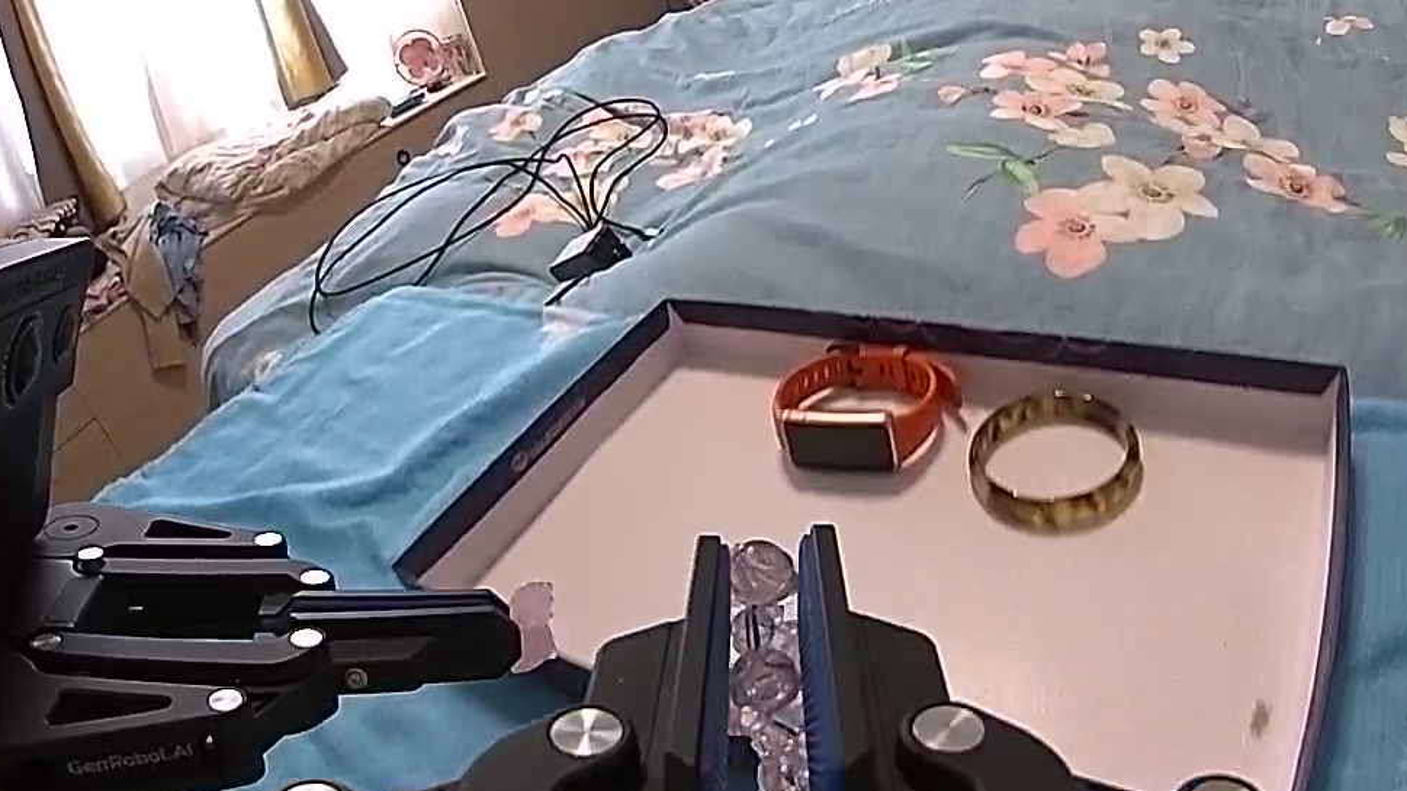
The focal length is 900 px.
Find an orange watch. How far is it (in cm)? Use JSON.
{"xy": [821, 436], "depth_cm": 32.6}
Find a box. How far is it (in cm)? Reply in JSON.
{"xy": [1159, 645], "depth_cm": 23.3}
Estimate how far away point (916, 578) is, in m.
0.281
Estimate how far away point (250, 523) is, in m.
0.398
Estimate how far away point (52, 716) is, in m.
0.117
